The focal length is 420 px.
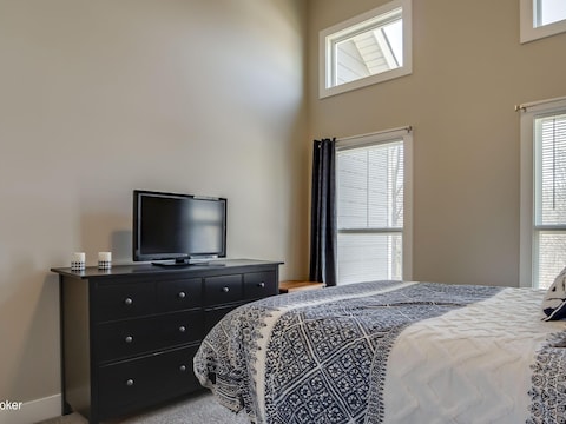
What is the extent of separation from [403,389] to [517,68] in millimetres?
2844

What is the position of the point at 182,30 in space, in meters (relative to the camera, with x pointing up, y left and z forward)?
(1.49, 0.82, 3.47)

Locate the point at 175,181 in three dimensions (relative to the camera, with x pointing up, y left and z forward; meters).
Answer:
(0.24, 0.86, 3.37)

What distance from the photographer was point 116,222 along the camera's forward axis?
9.94 feet

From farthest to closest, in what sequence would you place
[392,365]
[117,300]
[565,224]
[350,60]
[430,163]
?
[350,60] → [430,163] → [565,224] → [117,300] → [392,365]

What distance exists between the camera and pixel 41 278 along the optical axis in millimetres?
2677

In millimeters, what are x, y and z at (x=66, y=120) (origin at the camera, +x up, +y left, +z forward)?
(603, 1427, 2809)

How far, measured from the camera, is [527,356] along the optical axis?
114cm

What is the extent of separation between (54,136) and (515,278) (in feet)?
11.0

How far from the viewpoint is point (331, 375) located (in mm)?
1429

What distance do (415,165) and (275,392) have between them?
106 inches

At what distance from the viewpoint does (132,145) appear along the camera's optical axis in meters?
3.13

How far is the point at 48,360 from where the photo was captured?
270 centimetres

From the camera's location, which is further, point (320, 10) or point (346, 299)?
point (320, 10)

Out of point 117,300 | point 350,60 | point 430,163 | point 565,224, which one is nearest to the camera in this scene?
point 117,300

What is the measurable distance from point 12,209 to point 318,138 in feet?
9.45

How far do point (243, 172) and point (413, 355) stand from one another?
284 centimetres

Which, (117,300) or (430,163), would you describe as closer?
(117,300)

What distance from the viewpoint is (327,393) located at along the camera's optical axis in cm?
143

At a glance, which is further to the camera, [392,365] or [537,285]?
[537,285]

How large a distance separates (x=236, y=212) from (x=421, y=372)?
2750 mm

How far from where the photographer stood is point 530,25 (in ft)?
10.1

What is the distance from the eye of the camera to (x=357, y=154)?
167 inches
